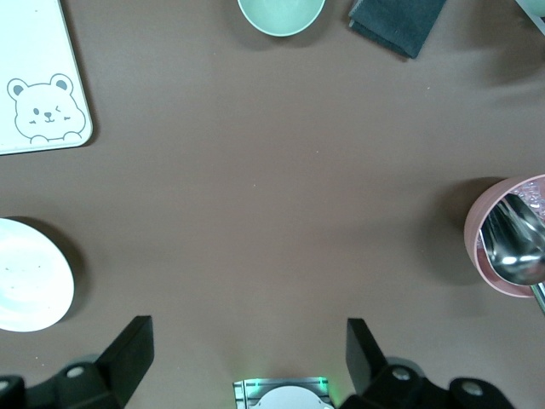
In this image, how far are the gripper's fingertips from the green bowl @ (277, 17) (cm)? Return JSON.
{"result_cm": 44.6}
